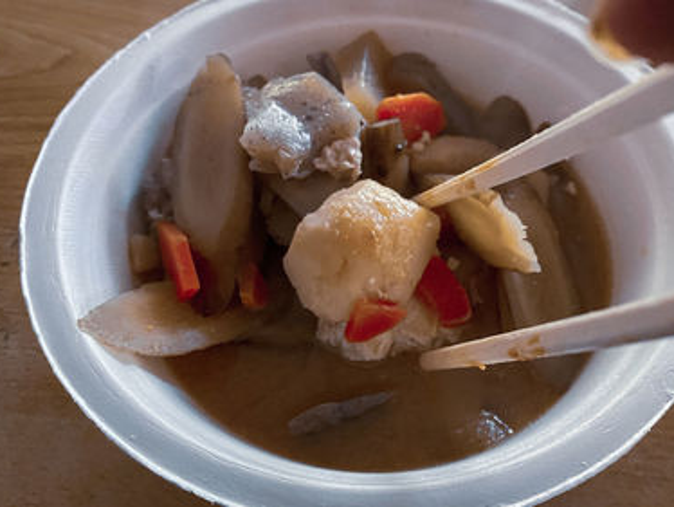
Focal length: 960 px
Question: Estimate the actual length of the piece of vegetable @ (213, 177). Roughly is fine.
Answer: roughly 0.06 metres

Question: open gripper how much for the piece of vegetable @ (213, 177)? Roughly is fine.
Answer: roughly 0.02 metres

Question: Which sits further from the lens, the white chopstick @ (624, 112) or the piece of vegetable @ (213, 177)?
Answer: the piece of vegetable

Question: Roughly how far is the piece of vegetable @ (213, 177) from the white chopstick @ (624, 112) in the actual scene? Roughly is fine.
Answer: roughly 0.10 metres

